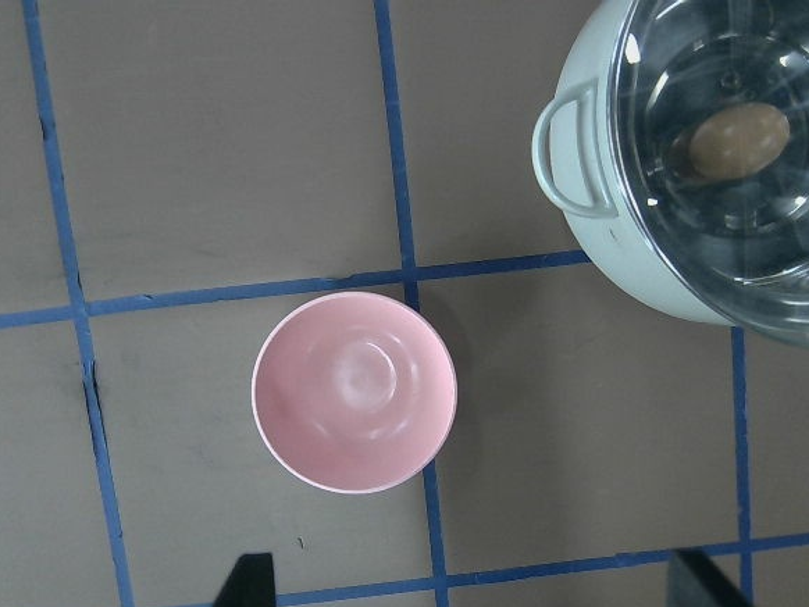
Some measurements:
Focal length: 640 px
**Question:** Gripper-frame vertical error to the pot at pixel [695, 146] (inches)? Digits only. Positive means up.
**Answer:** 5.9

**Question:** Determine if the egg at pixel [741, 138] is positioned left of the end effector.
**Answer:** nope

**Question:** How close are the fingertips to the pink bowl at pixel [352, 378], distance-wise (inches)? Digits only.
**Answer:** 12.2

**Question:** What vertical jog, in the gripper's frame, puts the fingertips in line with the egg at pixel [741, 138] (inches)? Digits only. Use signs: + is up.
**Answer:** 6.0

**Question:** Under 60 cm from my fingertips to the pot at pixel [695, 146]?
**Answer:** yep

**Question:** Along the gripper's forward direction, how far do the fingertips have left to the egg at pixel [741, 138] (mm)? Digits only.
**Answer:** 245

